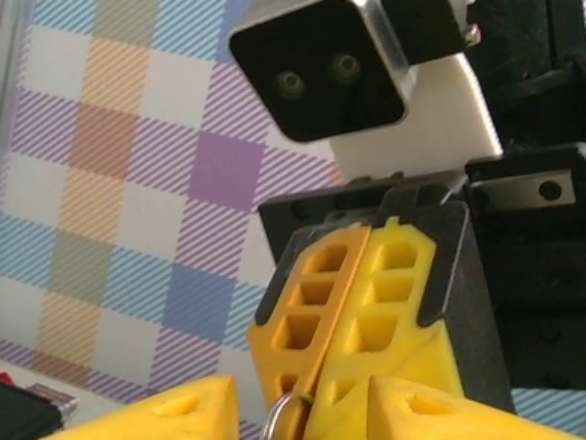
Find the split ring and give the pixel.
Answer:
(267, 439)

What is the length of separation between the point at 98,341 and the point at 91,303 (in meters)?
0.053

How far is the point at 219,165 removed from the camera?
29.68 inches

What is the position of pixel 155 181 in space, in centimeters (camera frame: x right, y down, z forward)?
(-17.9, -5.1, 77.5)

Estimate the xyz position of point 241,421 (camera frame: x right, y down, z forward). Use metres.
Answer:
(-0.066, 0.261, 0.785)

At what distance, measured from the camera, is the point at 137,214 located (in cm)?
78.6

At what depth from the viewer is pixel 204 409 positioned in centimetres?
8.0

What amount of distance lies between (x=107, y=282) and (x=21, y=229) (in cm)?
14.7

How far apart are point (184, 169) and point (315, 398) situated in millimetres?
667

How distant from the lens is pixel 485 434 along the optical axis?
7.3 centimetres

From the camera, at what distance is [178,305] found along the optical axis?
78.8cm

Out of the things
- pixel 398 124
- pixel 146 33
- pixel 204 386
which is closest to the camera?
pixel 204 386

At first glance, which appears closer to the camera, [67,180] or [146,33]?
[146,33]

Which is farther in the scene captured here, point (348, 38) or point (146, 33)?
point (146, 33)

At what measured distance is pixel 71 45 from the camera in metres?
0.777

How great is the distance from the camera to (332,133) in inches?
6.81

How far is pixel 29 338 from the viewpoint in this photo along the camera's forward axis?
33.16 inches

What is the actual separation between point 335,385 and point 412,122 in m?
0.086
